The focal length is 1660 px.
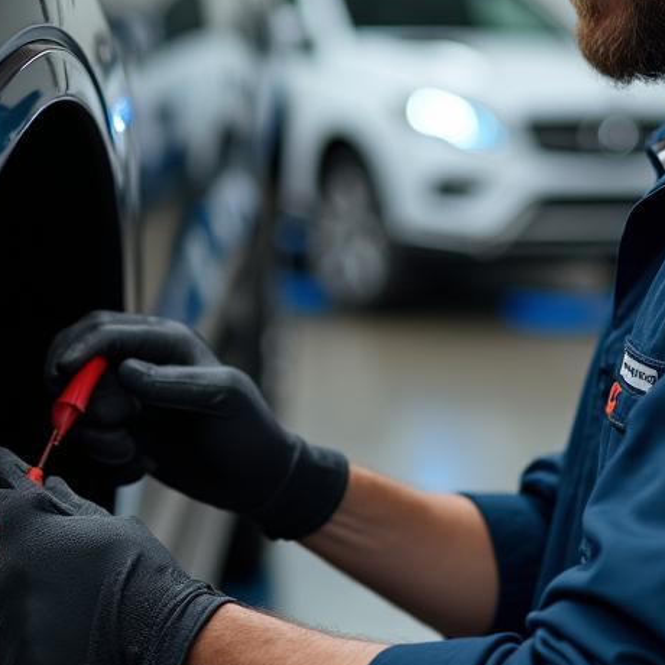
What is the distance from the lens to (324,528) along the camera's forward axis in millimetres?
1576

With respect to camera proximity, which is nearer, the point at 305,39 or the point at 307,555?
the point at 307,555

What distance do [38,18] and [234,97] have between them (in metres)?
1.41

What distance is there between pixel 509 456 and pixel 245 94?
6.32ft

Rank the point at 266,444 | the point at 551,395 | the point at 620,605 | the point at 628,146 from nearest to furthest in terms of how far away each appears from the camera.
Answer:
the point at 620,605 < the point at 266,444 < the point at 551,395 < the point at 628,146

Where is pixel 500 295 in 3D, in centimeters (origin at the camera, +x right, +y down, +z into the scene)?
(74, -16, 727)

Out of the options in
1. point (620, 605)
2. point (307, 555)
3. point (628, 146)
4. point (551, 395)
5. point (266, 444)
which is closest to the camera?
point (620, 605)

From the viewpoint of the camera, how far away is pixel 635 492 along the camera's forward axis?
3.16 ft

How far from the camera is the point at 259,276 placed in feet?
10.2

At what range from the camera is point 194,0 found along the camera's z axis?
204 centimetres

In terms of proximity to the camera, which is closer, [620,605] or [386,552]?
[620,605]

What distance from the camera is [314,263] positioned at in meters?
7.07

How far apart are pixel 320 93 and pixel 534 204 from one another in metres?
1.11

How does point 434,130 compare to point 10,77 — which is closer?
point 10,77

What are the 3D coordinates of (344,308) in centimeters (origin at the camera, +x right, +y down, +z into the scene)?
(5, -10, 693)

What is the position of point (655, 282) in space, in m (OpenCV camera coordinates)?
(0.23, -0.04, 1.18)

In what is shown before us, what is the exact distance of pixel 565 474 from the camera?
1.40 meters

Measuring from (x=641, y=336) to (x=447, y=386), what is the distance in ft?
13.4

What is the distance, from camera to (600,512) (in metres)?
0.97

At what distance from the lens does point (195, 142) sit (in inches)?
79.3

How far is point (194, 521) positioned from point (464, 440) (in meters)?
2.39

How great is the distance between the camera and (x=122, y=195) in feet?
4.52

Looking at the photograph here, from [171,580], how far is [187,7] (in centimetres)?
103
